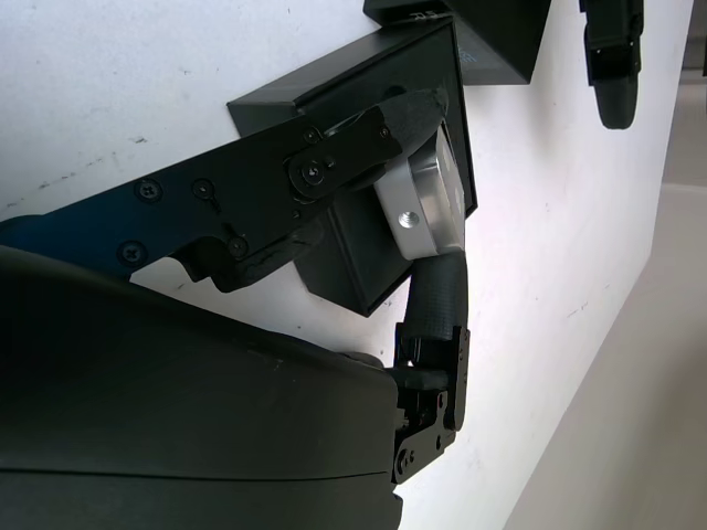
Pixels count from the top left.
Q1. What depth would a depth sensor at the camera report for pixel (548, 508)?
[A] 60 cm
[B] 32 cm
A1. A

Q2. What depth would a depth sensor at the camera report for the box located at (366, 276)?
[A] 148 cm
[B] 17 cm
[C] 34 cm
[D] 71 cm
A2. B

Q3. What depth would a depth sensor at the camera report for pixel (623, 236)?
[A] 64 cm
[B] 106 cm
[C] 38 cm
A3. A

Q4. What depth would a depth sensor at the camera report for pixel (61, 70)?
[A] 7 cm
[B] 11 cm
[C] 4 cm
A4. B

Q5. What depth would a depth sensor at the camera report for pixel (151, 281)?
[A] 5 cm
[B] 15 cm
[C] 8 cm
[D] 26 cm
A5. B

